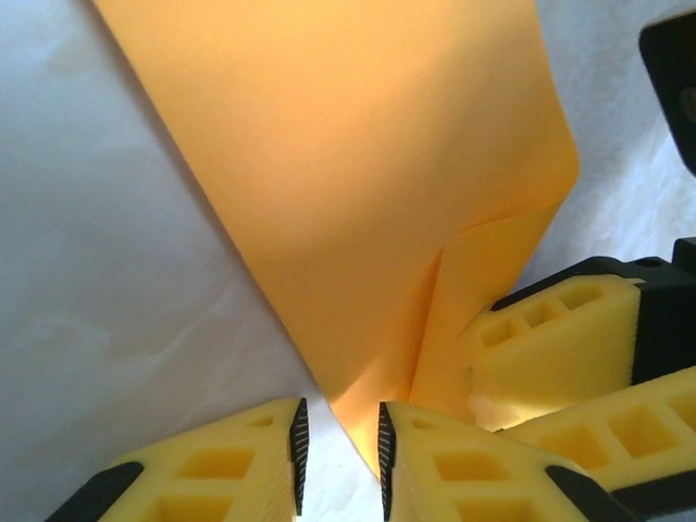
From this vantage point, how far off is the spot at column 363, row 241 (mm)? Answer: about 96 millimeters
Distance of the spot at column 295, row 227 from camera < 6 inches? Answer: yes
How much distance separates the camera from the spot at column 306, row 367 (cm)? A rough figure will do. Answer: about 9 centimeters
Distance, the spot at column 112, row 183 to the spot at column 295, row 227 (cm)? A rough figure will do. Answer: about 3 centimeters
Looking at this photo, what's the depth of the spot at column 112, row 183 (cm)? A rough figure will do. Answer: about 6 centimeters
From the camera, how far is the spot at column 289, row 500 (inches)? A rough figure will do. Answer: about 3 inches
